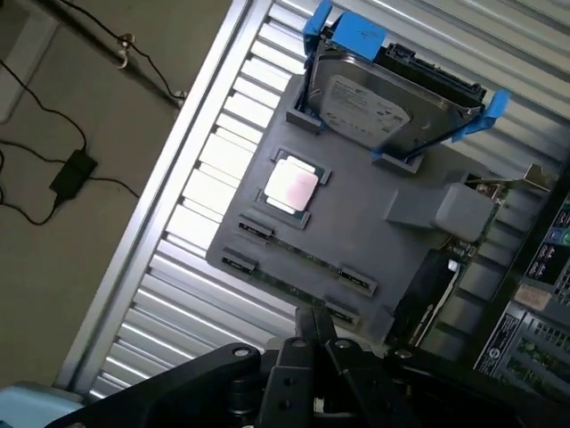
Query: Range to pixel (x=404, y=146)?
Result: 28.7 centimetres
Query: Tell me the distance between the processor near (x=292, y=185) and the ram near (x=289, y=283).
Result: 9.7 centimetres
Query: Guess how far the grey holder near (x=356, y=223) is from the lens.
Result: 34.5 centimetres
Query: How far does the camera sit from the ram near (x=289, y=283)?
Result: 34.9 centimetres
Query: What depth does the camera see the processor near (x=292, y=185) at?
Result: 33.1 centimetres
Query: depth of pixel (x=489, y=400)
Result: 8.3 centimetres
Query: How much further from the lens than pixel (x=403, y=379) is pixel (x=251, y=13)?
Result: 25.0 centimetres
